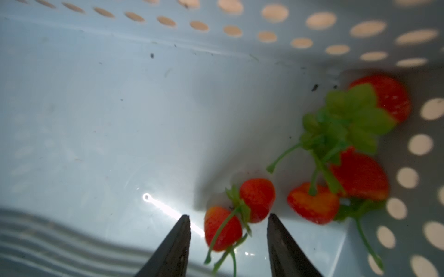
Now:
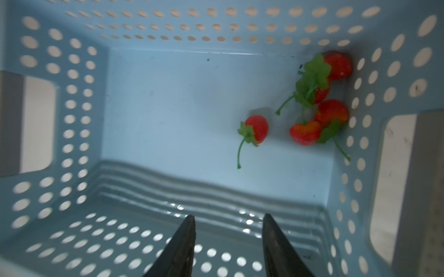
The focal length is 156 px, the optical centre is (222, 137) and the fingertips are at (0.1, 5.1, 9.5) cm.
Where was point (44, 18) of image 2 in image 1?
out of view
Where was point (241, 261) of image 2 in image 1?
out of view
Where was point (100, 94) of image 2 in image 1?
out of view
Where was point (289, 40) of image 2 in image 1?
[307, 44]
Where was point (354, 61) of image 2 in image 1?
[414, 96]
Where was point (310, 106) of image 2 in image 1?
[327, 169]
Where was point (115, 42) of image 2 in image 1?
out of view
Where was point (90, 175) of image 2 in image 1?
out of view
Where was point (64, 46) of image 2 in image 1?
out of view
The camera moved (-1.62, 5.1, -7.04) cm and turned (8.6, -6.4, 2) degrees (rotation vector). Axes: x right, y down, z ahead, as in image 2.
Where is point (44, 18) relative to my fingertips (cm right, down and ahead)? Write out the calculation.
Same point in image 1: out of view, so can't triangulate
Depth ≈ 14.1 cm
Right of the camera ≈ -16.2 cm
Down from the camera ≈ -10.1 cm
From the fingertips = (right, down, depth) - fingertips = (-16.2, -10.1, 14.1) - (0.1, 5.1, 9.5) = (-16.3, -15.2, 4.6) cm
Is that point where the fingertips would close? no
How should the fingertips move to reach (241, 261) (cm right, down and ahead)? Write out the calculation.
Same point in image 1: out of view, so can't triangulate
Depth ≈ 14.6 cm
Right of the camera ≈ 1.8 cm
Down from the camera ≈ 10.9 cm
From the fingertips = (right, down, depth) - fingertips = (1.8, 10.9, 14.6) - (0.1, 5.1, 9.5) = (1.7, 5.8, 5.1) cm
Is that point where the fingertips would close? no
